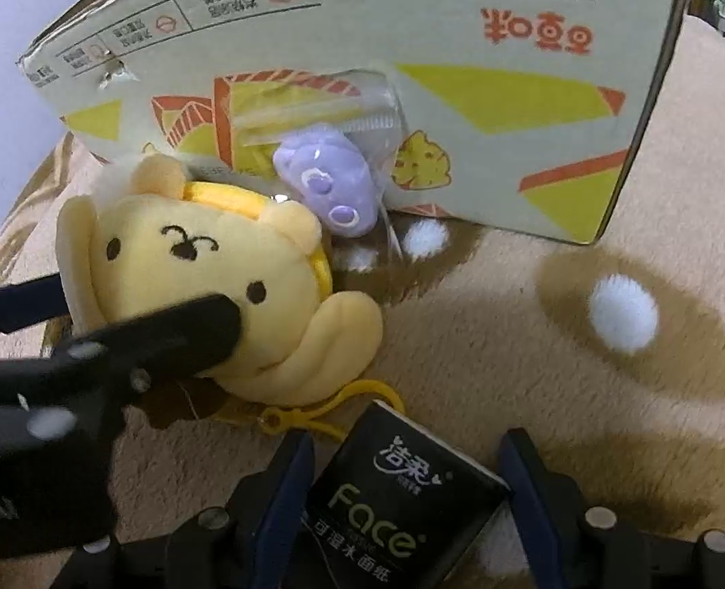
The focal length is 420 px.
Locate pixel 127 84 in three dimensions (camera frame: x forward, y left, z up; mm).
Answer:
(125, 90, 80)

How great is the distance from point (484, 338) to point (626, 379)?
50 mm

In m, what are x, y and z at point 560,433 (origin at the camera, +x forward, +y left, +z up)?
(0.113, -0.060, -0.042)

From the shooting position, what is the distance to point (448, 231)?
153 millimetres

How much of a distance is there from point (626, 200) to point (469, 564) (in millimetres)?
147

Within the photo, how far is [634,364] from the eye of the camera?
0.376 ft

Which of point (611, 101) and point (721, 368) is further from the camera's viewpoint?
point (721, 368)

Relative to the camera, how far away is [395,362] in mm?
137

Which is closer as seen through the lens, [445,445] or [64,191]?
[445,445]

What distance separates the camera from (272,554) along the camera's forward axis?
71 mm

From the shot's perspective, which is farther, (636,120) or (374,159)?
(374,159)

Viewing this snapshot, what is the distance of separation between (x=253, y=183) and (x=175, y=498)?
130 mm

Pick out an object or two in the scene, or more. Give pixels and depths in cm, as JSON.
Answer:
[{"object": "plush", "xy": [219, 274], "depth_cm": 11.2}, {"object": "black tissue pack", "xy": [403, 532], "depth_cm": 9.3}]

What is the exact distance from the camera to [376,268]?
0.155 m

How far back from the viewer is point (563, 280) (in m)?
0.134

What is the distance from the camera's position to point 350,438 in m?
0.105

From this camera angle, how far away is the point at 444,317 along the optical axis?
0.140 metres

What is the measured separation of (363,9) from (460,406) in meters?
0.115
